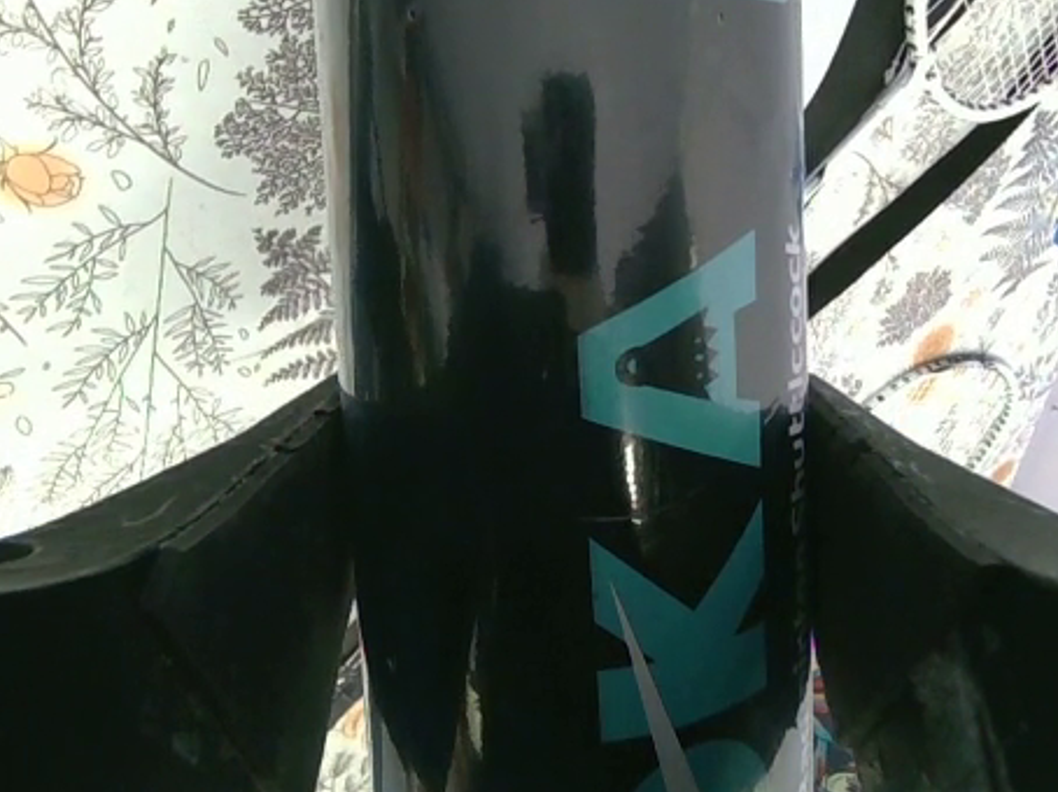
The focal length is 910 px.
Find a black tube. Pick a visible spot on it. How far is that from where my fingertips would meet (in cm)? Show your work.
Where the fingertips would meet: pixel (578, 387), depth ≈ 14.9 cm
Black tube: pixel (565, 103), depth ≈ 9.6 cm
Ahead = object depth - fingertip depth = 9.6 - 14.9 = -5.3 cm
Right of the fingertips ≈ -0.1 cm
Down from the fingertips ≈ -3.7 cm
Straight-line distance = sqrt(ahead^2 + right^2 + down^2) = sqrt((-5.3)^2 + (-0.1)^2 + (-3.7)^2) = 6.5 cm
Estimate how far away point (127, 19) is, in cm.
23.7
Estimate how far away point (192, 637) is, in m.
0.077
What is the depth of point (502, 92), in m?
0.096
